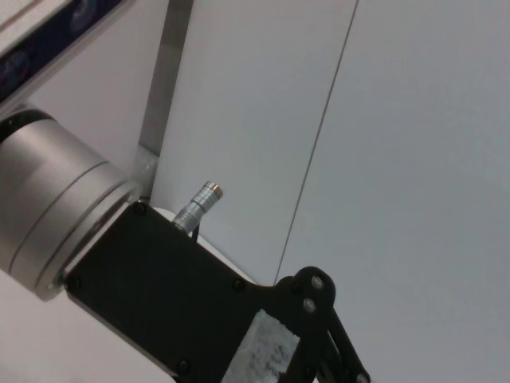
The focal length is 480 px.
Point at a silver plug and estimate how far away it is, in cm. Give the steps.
Pixel: (200, 203)
Edge pixels: (179, 228), (217, 186)
Apparent size = sqrt((217 - 179)^2 + (228 - 186)^2) = 57 px
Real size: about 2.2 cm
Depth = focal length * real size / apparent size = 480 * 2.2 / 57 = 18.5 cm
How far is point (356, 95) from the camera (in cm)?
51.5
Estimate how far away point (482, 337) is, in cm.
40.6
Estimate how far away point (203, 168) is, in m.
0.751
